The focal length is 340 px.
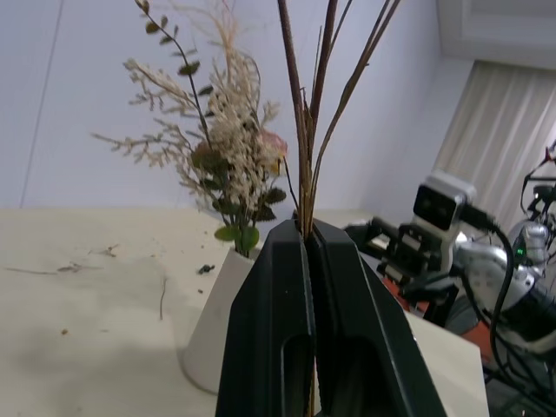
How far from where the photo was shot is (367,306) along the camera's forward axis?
6.3 cm

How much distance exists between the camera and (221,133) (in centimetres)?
28.7

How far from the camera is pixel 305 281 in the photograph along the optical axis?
0.215ft

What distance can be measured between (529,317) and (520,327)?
1.5cm

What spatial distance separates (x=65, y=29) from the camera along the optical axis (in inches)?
22.58

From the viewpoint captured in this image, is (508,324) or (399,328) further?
(508,324)

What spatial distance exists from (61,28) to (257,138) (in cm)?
50.8

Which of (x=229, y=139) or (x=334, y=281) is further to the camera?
(x=229, y=139)

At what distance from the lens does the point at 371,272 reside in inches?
2.79

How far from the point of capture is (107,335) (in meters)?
0.39

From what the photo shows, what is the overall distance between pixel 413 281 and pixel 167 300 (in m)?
0.34

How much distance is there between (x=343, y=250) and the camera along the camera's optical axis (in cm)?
7.5

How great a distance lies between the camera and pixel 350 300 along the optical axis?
63mm

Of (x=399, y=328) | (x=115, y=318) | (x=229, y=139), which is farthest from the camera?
(x=115, y=318)

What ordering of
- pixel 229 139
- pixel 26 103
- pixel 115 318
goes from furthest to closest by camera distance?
pixel 26 103
pixel 115 318
pixel 229 139

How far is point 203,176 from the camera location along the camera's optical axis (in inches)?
11.96

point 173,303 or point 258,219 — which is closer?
point 258,219

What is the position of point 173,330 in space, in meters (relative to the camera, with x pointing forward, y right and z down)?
(0.439, -0.135, 0.156)

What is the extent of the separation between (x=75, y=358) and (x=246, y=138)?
0.933 feet

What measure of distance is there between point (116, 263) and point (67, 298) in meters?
0.12

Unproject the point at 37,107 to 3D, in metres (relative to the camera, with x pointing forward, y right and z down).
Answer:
(0.591, -0.420, -0.180)

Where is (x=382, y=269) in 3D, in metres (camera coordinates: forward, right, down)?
(0.361, 0.110, 0.063)

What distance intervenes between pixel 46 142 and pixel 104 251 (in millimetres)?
240
